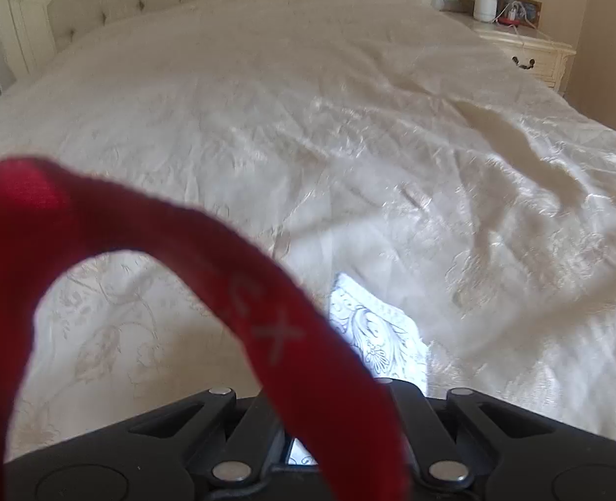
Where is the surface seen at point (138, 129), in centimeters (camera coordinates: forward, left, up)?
(56.8, 29.6, 21.2)

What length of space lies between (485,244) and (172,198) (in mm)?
342

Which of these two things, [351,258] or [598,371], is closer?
[598,371]

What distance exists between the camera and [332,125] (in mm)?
486

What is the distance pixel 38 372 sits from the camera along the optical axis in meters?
0.265

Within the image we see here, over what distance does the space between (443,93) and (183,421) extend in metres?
0.598

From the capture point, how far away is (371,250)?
0.322 m

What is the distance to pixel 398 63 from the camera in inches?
25.34

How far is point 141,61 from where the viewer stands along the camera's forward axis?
2.820 ft

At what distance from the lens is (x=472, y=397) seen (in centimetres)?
8.1

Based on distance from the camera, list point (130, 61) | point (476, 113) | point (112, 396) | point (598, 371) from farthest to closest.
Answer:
1. point (130, 61)
2. point (476, 113)
3. point (112, 396)
4. point (598, 371)

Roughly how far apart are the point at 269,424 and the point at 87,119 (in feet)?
2.636

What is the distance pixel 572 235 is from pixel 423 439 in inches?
11.92

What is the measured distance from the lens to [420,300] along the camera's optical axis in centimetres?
28.3

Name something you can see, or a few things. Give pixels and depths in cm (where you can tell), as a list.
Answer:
- printed pants [382,340]
- nightstand [530,49]: 111.2 cm
- red strap [259,311]

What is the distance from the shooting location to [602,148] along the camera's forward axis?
372 mm

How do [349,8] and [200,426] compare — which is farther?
[349,8]

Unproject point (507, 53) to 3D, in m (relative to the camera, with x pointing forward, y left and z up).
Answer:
(1.150, -0.760, 0.805)
